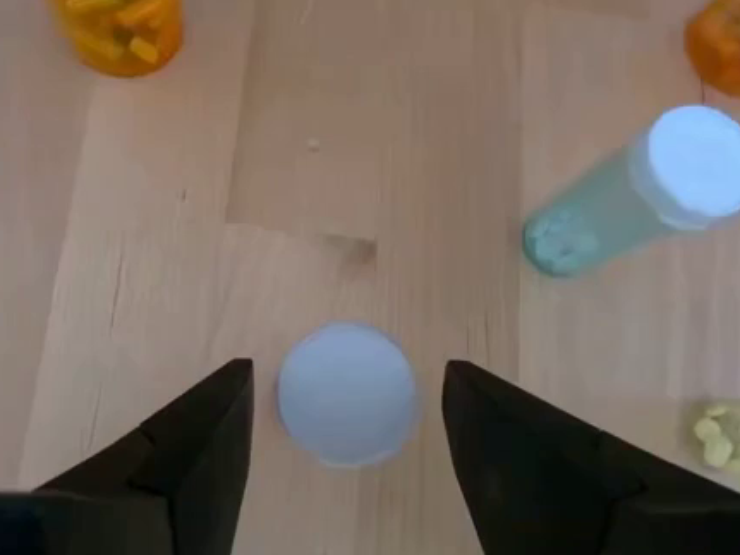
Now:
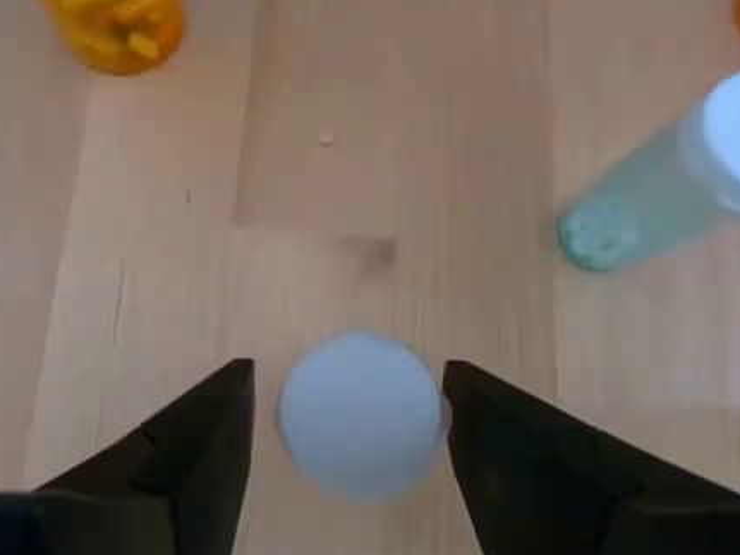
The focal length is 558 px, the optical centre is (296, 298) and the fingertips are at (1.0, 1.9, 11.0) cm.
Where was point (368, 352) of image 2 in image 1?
[355, 341]
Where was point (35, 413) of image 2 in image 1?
[33, 405]
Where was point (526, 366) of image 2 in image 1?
[492, 360]
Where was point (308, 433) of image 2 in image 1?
[303, 418]
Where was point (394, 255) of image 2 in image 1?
[374, 253]
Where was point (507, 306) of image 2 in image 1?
[476, 304]
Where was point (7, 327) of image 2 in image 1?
[8, 319]
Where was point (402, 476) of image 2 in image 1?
[381, 456]
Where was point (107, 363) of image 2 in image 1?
[104, 354]
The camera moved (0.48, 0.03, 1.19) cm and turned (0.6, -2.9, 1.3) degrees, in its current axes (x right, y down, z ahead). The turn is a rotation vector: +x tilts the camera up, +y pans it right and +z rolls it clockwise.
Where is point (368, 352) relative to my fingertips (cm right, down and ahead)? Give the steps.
Match in image 1: (355, 341)
Lens distortion: small
Corrected for the turn = (355, 341) rotated by (-0.6, 2.9, -1.3) degrees = (385, 346)
Disparity in x = 385 - 368 = 17 px
Pixels from centre = 385 - 296 = 89 px
Depth = (focal length * move right - pixels from centre * move ahead) / disparity = (558 * 0.48 - 89 * 1.19) / 17 = (267.84 - 105.91) / 17 = 161.93 / 17 = 9.5 cm
Right of the camera = (x - centre x) * depth / focal length = (368 - 296) * 9.5 / 558 = 1.2 cm
Down from the camera = (y - centre y) * depth / focal length = (352 - 298) * 9.5 / 558 = 0.9 cm
Offset = (right, down, depth) - fingertips = (1.2, 0.9, 9.5) - (1.0, 1.9, 11.0) = (0.2, -1.0, -1.5) cm
Between the fingers? maybe
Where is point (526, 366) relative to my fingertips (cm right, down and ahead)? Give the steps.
Match in image 1: (492, 360)
Lens distortion: small
Corrected for the turn = (492, 360) rotated by (-0.6, 2.9, -1.3) degrees = (526, 362)
Disparity in y = 362 - 366 = -4 px, too small to triangulate
Depth: about 15.0 cm
Right of the camera = (x - centre x) * depth / focal length = (526 - 296) * 15.0 / 558 = 6.2 cm
Down from the camera = (y - centre y) * depth / focal length = (366 - 298) * 15.0 / 558 = 1.8 cm
Offset = (right, down, depth) - fingertips = (6.2, 1.8, 15.0) - (1.0, 1.9, 11.0) = (5.2, -0.1, 4.0) cm
Between the fingers? no
